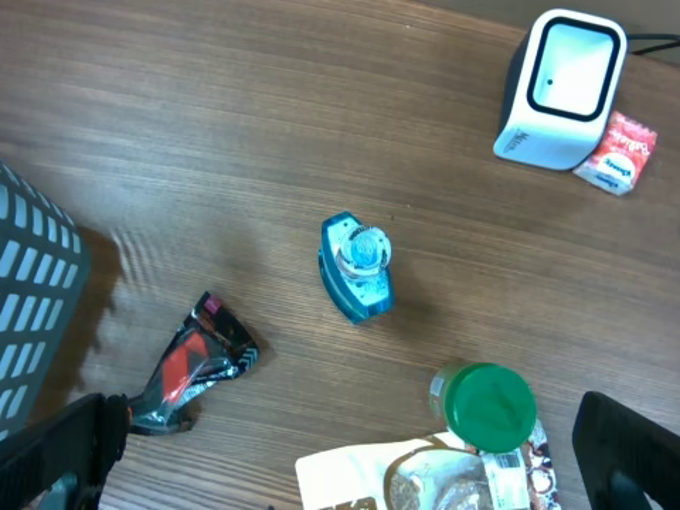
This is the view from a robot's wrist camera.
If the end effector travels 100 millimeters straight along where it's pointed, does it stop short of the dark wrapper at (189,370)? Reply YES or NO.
YES.
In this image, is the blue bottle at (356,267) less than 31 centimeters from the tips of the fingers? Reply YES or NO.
YES.
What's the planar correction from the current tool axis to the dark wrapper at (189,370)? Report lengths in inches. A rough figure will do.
It's 5 inches left and 7 inches down in the gripper's frame.
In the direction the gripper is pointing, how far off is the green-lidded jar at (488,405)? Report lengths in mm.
Close to 193 millimeters.
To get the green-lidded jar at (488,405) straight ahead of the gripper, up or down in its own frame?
It's down in the gripper's frame.
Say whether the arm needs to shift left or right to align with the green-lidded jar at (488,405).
right
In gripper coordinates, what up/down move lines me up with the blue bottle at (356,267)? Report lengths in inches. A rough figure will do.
The up/down move of the end effector in its own frame that lines it up with the blue bottle at (356,267) is 2 inches down.
